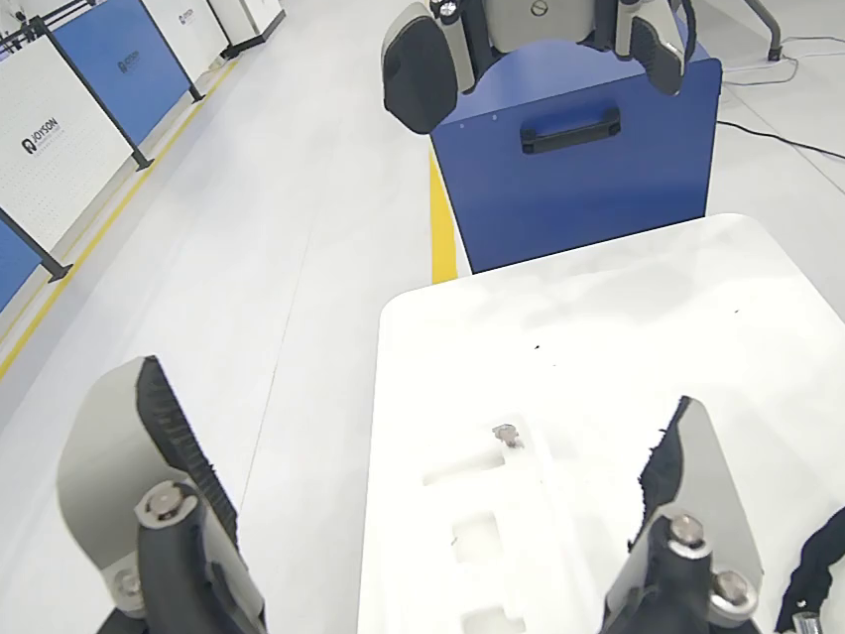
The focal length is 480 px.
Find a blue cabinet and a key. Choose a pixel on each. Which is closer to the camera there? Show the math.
Blue cabinet: at (575, 152), depth ≈ 71.1 cm
Key: at (507, 436), depth ≈ 54.6 cm
Compare the depths: 54.6 < 71.1
Closer: key
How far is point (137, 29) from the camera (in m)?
3.965
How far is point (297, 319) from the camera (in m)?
1.910
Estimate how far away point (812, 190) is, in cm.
153.0
